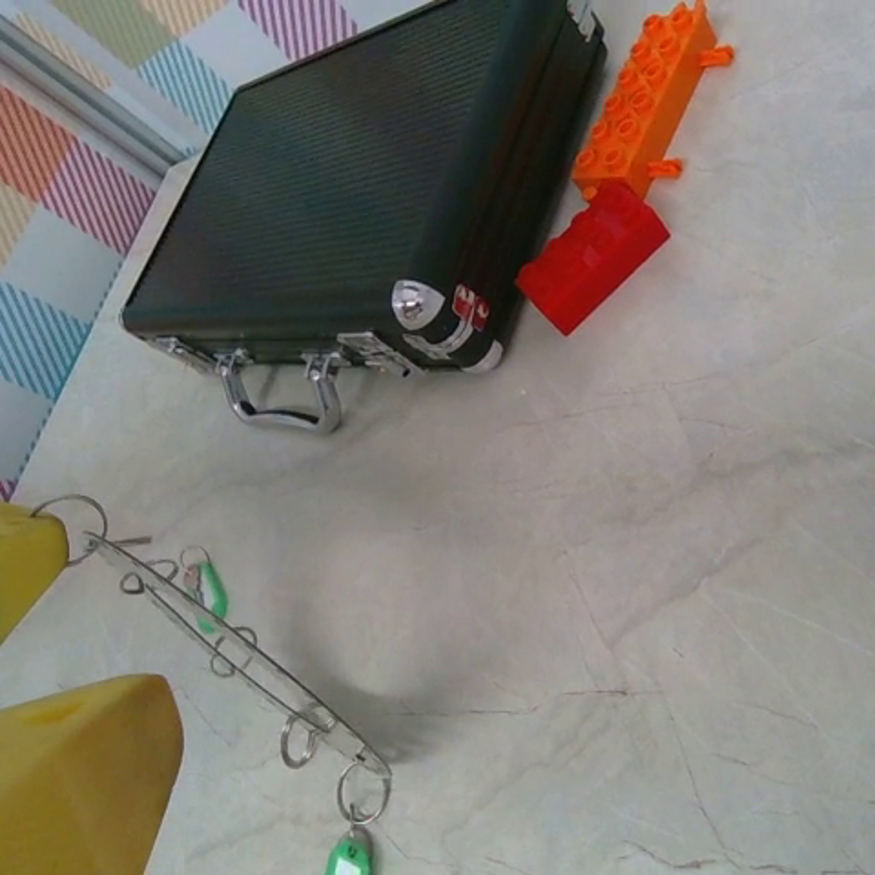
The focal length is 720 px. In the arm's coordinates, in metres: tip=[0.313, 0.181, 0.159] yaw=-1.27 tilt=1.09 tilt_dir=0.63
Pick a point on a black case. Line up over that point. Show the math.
Black case: pixel (369, 183)
Where the gripper would land: (817, 791)
Gap right in the picture ≈ -0.137 m
Gap up in the picture ≈ 0.270 m
Picture right, in the arm's axes = (cos(yaw), sin(yaw)) = (cos(-1.27), sin(-1.27)) = (0.296, -0.955)
Picture up, in the arm's axes = (-sin(yaw), cos(yaw)) = (0.955, 0.296)
Move = gap right × picture right + gap up × picture up = -0.137 × (0.296, -0.955) + 0.270 × (0.955, 0.296) = (0.217, 0.211) m
New position = tip + move = (0.313, 0.181) + (0.217, 0.211) = (0.530, 0.392) m
Distance to move = √(0.217² + 0.211²) = 0.303 m
Lined up already (within 0.02 m)? 0.303 ≥ 0.02, so no
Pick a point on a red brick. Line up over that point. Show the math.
Red brick: pixel (589, 256)
Where the gripper would land: (817, 791)
Gap right in the picture ≈ -0.045 m
Gap up in the picture ≈ 0.210 m
Picture right, in the arm's axes = (cos(yaw), sin(yaw)) = (cos(-1.27), sin(-1.27)) = (0.296, -0.955)
Picture up, in the arm's axes = (-sin(yaw), cos(yaw)) = (0.955, 0.296)
Move = gap right × picture right + gap up × picture up = -0.045 × (0.296, -0.955) + 0.210 × (0.955, 0.296) = (0.187, 0.105) m
New position = tip + move = (0.313, 0.181) + (0.187, 0.105) = (0.500, 0.286) m
Distance to move = √(0.187² + 0.105²) = 0.214 m
Lined up already (within 0.02 m)? 0.214 ≥ 0.02, so no
